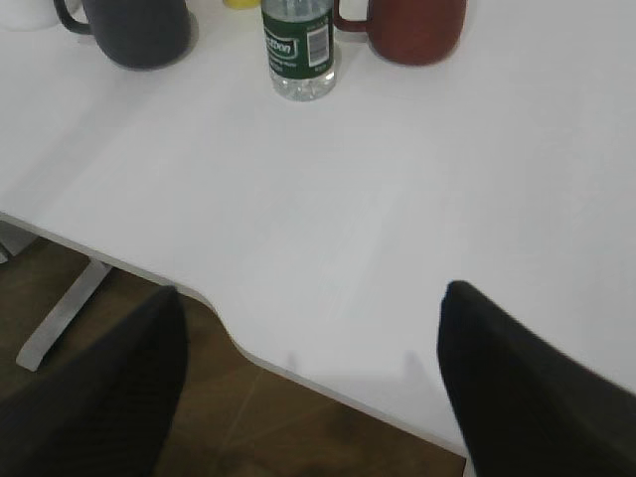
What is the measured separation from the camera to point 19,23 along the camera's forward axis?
18.93 inches

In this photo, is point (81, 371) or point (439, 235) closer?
point (81, 371)

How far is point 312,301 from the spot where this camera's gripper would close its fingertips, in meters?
0.182

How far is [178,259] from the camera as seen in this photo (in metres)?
0.324

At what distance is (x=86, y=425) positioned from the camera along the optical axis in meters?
0.071

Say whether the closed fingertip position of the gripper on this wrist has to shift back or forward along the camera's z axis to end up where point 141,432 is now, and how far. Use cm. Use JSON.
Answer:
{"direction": "back", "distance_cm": 2.8}

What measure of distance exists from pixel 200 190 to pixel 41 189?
4.73 inches

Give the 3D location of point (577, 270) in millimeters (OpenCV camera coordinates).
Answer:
(160, 31, 305)

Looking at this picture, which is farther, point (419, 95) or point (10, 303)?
point (10, 303)

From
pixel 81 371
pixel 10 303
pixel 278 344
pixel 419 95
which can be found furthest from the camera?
pixel 10 303

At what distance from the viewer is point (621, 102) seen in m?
0.388

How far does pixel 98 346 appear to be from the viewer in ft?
0.294

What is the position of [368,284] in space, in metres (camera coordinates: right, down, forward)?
(0.030, 0.040, 0.306)

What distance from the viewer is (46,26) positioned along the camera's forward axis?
485 millimetres

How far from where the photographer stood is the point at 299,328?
0.292 m

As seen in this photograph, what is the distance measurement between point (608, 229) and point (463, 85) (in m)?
0.162

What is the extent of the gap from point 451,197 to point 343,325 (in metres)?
0.123

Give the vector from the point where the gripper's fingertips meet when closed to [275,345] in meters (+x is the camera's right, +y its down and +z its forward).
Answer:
(-0.025, 0.048, 0.165)

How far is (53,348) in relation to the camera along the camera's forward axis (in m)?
1.066

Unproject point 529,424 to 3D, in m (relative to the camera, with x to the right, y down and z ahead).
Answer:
(0.033, 0.032, 0.077)

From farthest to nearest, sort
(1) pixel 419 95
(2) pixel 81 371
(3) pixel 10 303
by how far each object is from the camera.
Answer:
(3) pixel 10 303
(1) pixel 419 95
(2) pixel 81 371

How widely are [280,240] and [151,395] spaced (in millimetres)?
231

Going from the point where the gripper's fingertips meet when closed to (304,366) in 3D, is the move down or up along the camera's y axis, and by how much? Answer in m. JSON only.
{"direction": "down", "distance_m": 0.058}

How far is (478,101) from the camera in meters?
0.397

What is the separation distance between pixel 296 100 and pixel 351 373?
231mm

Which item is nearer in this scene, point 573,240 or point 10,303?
point 573,240

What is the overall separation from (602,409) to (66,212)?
14.22 inches
